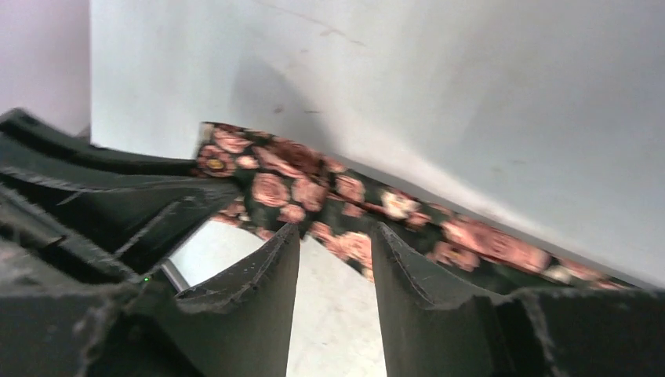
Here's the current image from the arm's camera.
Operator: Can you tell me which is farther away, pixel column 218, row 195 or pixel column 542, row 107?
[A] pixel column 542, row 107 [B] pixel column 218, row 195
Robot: [B]
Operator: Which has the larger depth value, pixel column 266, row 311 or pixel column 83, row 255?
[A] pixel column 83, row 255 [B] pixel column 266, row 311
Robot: [A]
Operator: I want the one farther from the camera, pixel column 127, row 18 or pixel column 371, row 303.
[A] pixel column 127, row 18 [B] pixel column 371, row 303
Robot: [A]
